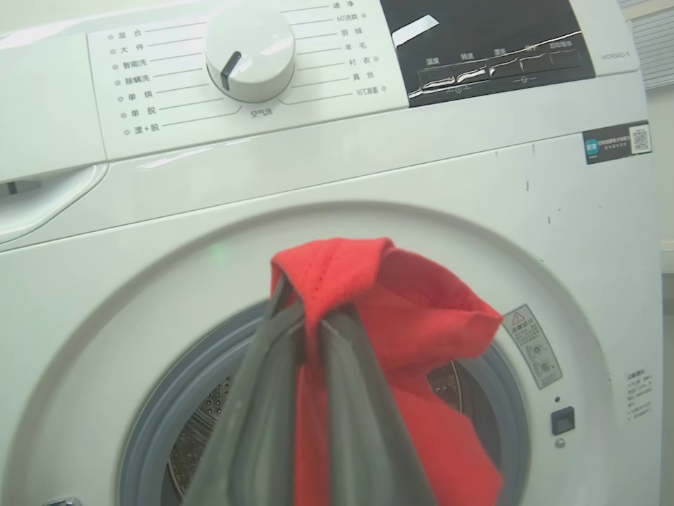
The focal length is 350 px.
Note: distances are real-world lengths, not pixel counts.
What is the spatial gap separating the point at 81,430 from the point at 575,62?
0.450 metres

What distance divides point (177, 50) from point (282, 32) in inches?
2.70

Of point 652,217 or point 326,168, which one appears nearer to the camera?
point 326,168

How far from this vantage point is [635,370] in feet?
1.011

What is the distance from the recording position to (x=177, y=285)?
0.760ft

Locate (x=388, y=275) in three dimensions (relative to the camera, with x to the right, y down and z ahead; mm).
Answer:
(15, 7, 103)

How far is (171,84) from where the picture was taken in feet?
0.675

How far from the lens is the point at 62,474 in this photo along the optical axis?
23.7cm

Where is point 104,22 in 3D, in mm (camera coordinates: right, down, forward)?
(-143, -142, 198)

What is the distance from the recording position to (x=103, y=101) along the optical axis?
0.653 ft

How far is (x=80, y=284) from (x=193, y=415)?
0.418ft

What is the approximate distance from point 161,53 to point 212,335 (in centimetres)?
18.8

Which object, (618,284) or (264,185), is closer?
(264,185)

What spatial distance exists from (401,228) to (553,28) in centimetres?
18.8

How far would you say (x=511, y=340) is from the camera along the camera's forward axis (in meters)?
0.298

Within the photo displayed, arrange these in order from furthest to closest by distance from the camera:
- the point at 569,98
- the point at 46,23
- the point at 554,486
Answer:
the point at 554,486 > the point at 569,98 > the point at 46,23

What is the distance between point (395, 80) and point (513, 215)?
0.422 ft

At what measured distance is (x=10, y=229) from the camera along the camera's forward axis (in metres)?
0.194

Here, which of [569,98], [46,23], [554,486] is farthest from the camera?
[554,486]

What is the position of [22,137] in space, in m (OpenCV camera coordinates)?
(-0.189, -0.069, 0.191)

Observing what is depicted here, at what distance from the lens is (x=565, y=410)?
323 mm

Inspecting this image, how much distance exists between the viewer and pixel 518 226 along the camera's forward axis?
0.857 ft
